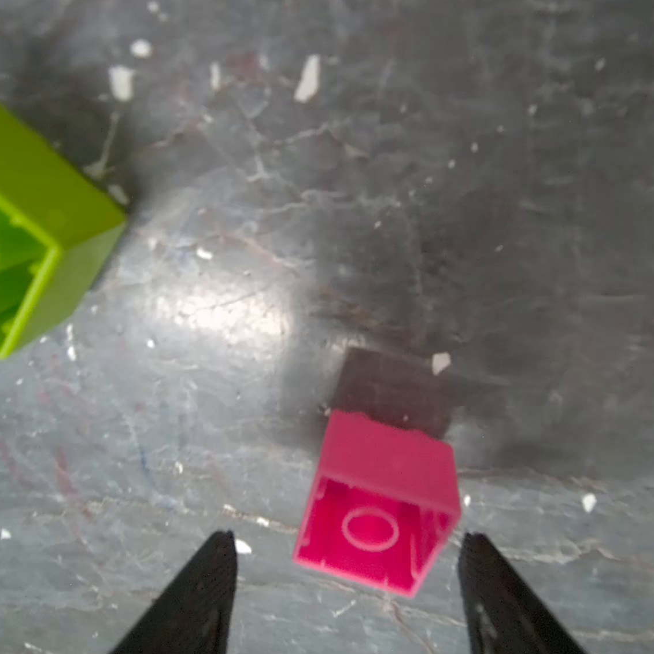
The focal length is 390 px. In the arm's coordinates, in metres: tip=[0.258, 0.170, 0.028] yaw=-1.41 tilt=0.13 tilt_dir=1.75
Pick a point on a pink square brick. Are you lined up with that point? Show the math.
Pink square brick: at (381, 509)
Going straight down, the gripper lands at: (358, 550)
Offset right in the picture ≈ 0.006 m
Offset up in the picture ≈ 0.010 m
Picture right, in the arm's axes = (cos(yaw), sin(yaw)) = (cos(-1.41), sin(-1.41)) = (0.160, -0.987)
Picture up, in the arm's axes = (-sin(yaw), cos(yaw)) = (0.987, 0.160)
Move = offset right * picture right + offset up * picture up = 0.006 * (0.160, -0.987) + 0.010 * (0.987, 0.160) = (0.011, -0.004) m
Target = tip + move = (0.258, 0.170) + (0.011, -0.004) = (0.269, 0.166) m
Distance to move = sqrt(0.011^2 + (-0.004)^2) = 0.012 m
Lined up (within 0.02 m)? 0.012 < 0.02, so yes
